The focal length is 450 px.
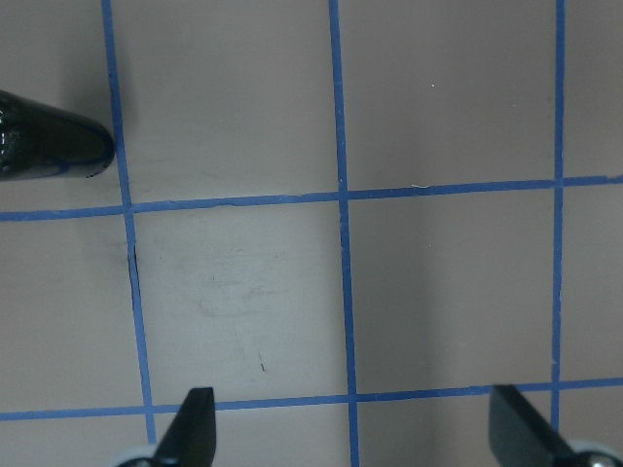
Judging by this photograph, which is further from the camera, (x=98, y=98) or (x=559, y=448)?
(x=98, y=98)

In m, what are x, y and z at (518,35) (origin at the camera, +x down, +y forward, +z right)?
(-0.211, 0.479, 0.216)

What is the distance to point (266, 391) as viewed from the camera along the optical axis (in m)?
0.527

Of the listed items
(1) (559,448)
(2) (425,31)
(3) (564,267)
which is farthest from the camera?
(3) (564,267)

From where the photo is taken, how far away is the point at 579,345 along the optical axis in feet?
1.713

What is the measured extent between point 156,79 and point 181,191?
0.122 meters

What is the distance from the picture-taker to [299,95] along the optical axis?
0.486m

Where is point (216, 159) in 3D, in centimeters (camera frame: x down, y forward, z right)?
(-8.1, 49.4, -10.9)

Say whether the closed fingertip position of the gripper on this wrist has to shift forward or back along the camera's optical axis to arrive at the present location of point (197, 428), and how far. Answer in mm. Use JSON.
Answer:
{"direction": "back", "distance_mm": 35}

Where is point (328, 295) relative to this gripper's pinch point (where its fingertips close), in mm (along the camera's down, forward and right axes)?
(13, 353, 3)

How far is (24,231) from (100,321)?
0.431ft

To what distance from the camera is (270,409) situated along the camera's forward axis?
1.738 feet

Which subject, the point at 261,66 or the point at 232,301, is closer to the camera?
the point at 261,66

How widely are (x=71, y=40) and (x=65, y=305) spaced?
0.955 ft

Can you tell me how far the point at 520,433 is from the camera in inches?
4.86

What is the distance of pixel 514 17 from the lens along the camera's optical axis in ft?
1.566

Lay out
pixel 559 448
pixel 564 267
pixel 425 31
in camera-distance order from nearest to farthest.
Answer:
pixel 559 448 → pixel 425 31 → pixel 564 267

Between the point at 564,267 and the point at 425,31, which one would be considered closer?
the point at 425,31

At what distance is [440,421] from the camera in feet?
1.748

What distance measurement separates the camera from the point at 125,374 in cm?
52.3

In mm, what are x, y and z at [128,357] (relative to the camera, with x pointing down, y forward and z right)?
(145, 521, -217)

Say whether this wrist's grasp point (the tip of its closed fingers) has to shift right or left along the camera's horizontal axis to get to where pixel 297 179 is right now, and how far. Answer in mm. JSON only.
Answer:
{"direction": "left", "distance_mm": 32}

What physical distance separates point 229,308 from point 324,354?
4.81 inches

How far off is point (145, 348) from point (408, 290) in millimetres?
310

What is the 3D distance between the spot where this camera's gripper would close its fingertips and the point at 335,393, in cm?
39.0

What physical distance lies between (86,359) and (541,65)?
60.6 centimetres

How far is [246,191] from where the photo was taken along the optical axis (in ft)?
1.635
